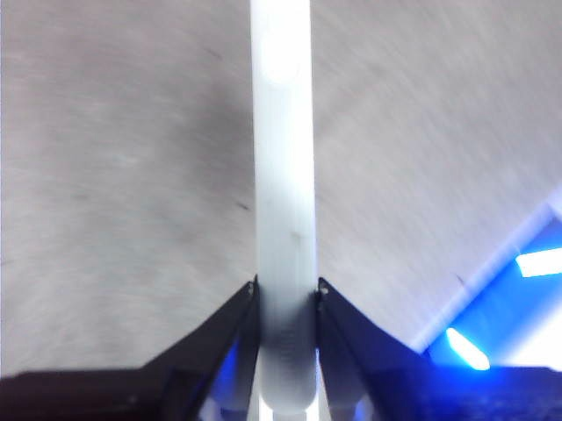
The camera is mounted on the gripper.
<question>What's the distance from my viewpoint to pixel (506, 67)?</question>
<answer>Roughly 278 mm.</answer>
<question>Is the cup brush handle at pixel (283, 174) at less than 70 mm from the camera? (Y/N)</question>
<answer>N</answer>
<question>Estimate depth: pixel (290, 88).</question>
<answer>I'd estimate 113 mm.</answer>
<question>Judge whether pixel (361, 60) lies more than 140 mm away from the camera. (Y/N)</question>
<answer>Y</answer>
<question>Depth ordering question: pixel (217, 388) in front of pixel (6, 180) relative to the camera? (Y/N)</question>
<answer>Y</answer>
